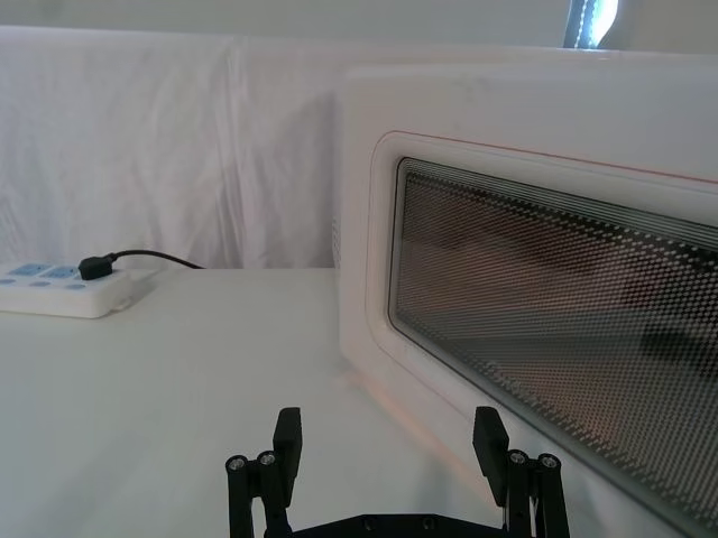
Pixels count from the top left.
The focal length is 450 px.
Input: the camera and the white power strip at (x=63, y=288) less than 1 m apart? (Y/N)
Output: Y
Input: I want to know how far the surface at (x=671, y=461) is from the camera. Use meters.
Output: 0.165 m
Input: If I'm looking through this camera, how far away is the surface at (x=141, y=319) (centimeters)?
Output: 47.5 cm
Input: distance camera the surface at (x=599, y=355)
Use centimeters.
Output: 18.5 cm
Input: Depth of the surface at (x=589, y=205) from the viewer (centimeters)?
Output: 17.7 cm
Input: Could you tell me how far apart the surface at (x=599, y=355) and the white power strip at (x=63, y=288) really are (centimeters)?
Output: 50.8 cm
